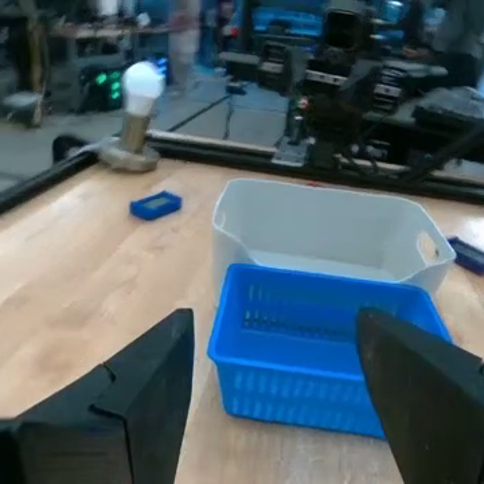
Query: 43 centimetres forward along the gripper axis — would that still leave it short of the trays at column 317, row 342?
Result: no
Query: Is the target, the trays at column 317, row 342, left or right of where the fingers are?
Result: Right, I think.
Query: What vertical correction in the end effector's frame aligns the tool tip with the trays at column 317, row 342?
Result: Move the gripper 13.5 centimetres down.
